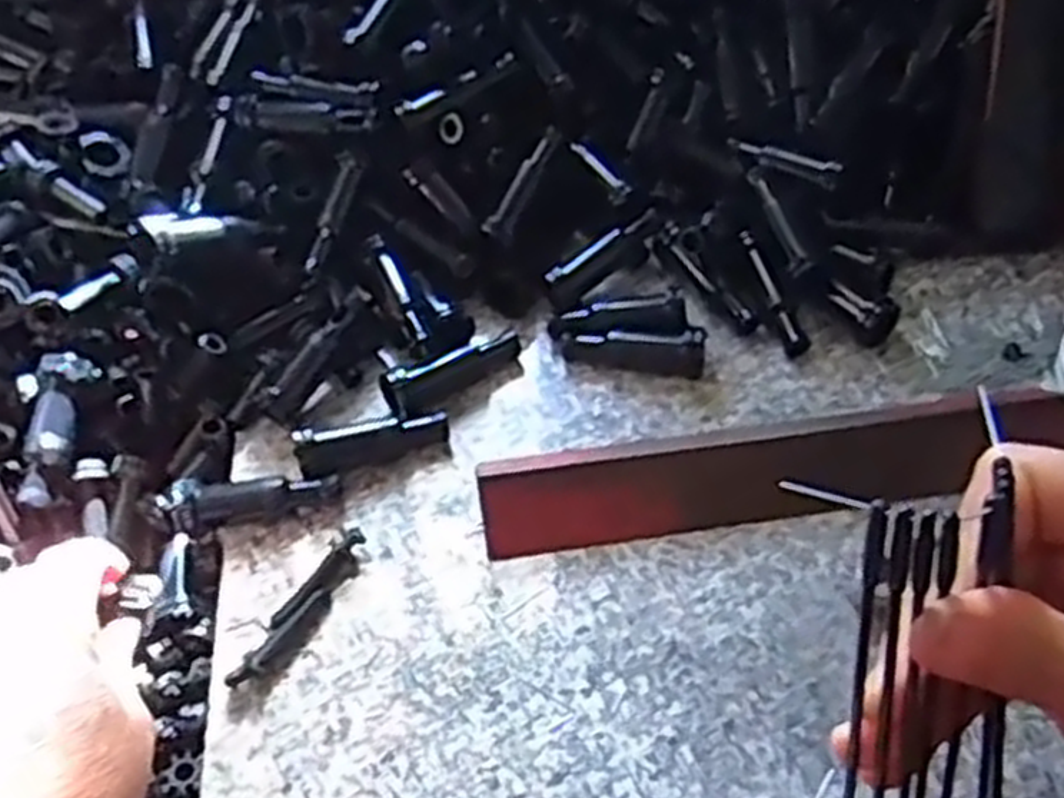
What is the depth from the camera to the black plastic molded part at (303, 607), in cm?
44.2
